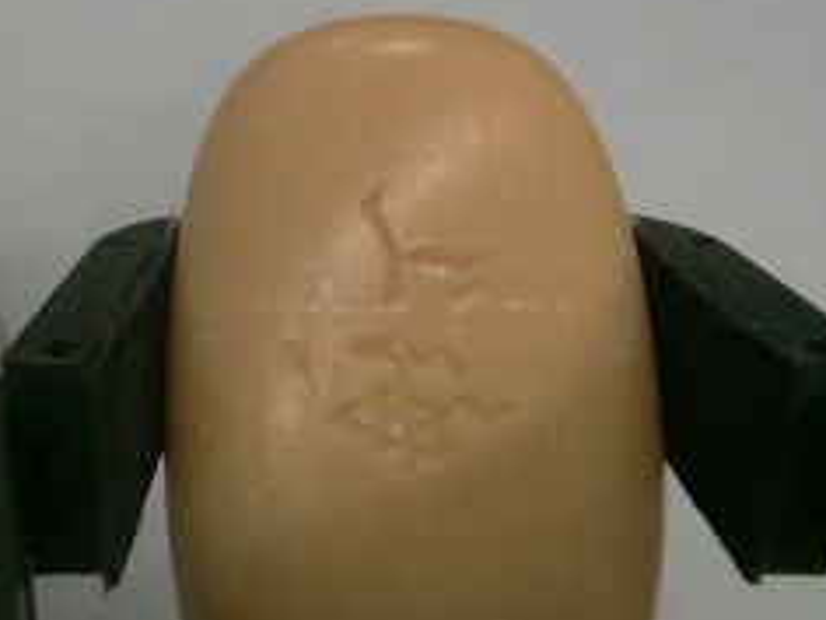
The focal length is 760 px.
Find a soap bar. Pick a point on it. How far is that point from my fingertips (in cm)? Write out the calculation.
Where the fingertips would meet: at (383, 278), depth ≈ 11.4 cm
Soap bar: at (414, 485), depth ≈ 7.2 cm
Ahead = object depth - fingertip depth = 7.2 - 11.4 = -4.2 cm
Right of the fingertips ≈ 0.0 cm
Down from the fingertips ≈ 1.7 cm
Total distance = √(ahead² + right² + down²) = √((-4.2)² + 0.0² + 1.7²) = 4.5 cm
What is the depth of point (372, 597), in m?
0.070
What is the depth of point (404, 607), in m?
0.070
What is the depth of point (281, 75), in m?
0.092
